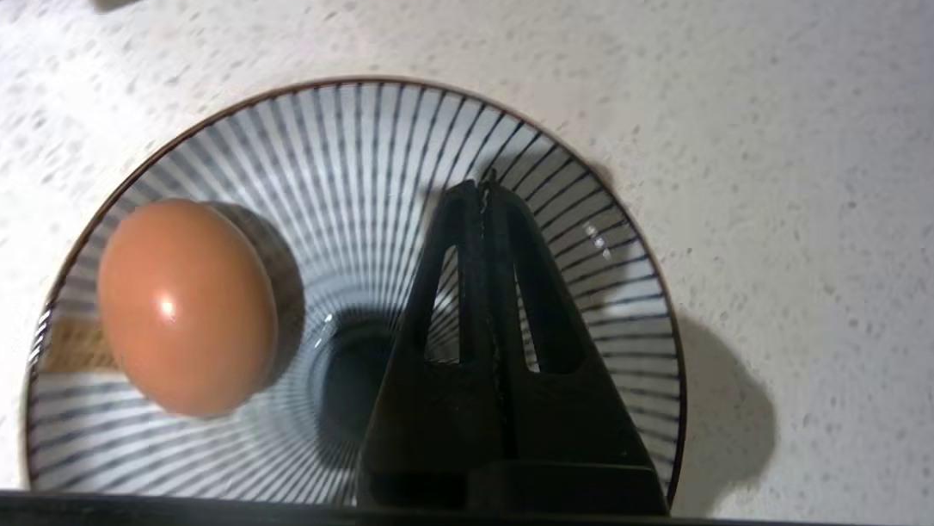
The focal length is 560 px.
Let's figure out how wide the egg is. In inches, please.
1.7
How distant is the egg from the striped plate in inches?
4.9
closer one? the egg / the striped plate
egg
